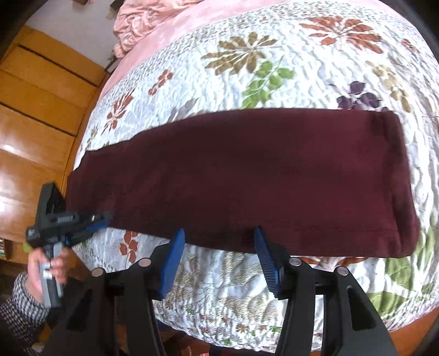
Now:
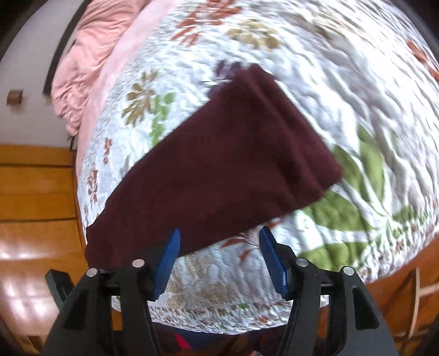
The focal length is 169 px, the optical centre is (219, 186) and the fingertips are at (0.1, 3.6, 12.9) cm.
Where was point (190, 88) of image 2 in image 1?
[317, 80]
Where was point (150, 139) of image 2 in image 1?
[241, 97]
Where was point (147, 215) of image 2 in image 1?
[188, 177]
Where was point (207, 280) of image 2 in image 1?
[245, 289]
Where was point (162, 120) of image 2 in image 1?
[269, 87]
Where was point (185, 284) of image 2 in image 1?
[208, 283]
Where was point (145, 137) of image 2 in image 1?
[232, 92]
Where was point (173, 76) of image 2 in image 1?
[297, 57]
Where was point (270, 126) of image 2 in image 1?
[401, 176]
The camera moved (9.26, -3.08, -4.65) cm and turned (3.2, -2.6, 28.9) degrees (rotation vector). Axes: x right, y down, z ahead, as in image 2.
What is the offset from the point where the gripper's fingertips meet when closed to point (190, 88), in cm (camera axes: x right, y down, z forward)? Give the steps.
Match in image 1: (317, 80)
Lens distortion: too large to triangulate
Estimated depth: about 20.1 cm
Right of the camera: about -4.1 cm
Down from the camera: about -13.6 cm
From the fingertips = (right, down, depth) - fingertips = (-4.1, -13.6, 20.1) - (0.1, 3.6, 12.9) = (-4.2, -17.2, 7.2) cm
Between the fingers? no
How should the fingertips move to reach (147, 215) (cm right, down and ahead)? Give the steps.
Match in image 1: (188, 177)
Lens distortion: too large to triangulate
Estimated depth: about 23.4 cm
Right of the camera: about -10.8 cm
Down from the camera: about 4.3 cm
From the fingertips = (right, down, depth) - fingertips = (-10.8, 4.3, 23.4) - (0.1, 3.6, 12.9) = (-10.9, 0.7, 10.5) cm
Between the fingers? no
